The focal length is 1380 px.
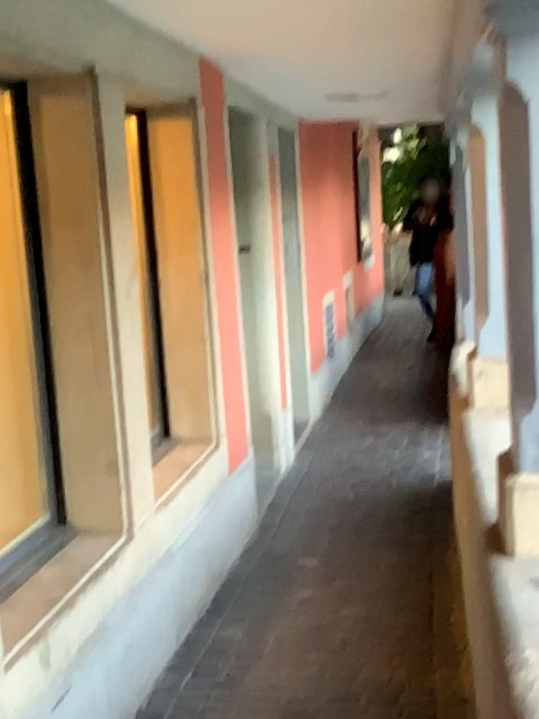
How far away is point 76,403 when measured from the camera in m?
4.15

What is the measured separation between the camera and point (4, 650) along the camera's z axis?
3303mm

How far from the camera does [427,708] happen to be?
13.1 feet

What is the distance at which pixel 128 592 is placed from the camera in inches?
165

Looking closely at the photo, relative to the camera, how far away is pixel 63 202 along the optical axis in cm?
408

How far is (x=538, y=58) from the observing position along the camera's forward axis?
2800 mm

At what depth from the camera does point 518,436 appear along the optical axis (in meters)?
3.00
